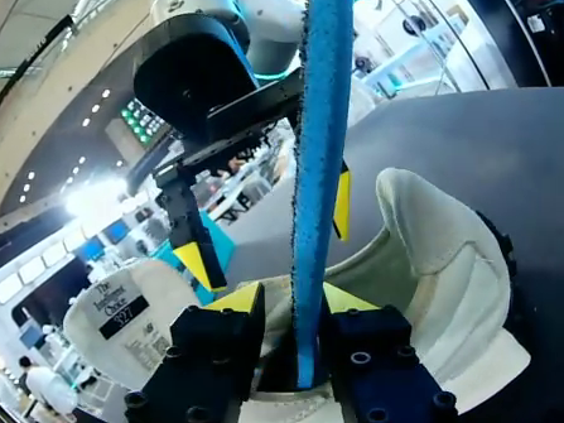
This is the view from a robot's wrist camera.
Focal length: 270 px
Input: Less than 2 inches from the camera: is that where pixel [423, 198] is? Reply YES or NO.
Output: NO
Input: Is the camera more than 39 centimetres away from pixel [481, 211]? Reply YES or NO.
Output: NO
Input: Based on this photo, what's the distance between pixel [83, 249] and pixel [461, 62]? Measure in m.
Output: roughly 6.818 metres
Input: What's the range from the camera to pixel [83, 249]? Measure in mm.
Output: roughly 4683 millimetres
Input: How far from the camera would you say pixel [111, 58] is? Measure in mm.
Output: roughly 4237 millimetres
